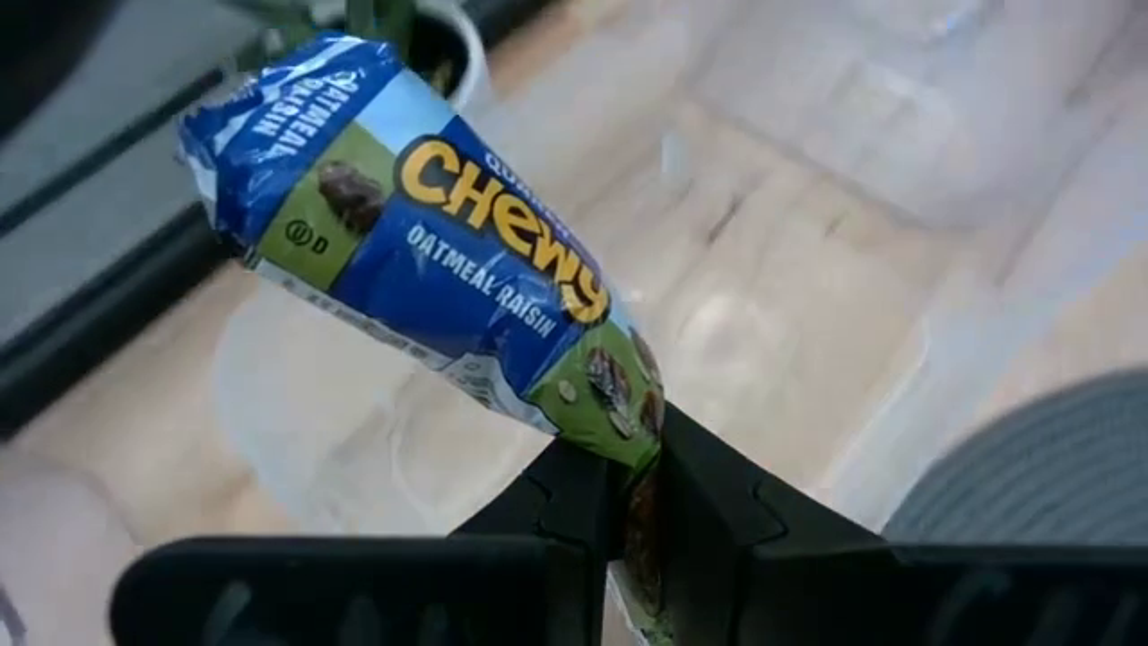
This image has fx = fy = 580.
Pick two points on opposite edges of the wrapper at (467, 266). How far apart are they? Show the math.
Real size ≈ 2.7 cm
Opposite edges: (391, 343), (536, 199)
Size in the image = √((536 − 391)² + (343 − 199)²) = 204 px
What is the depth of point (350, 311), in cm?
7.0
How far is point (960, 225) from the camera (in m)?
0.228
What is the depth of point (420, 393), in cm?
21.0
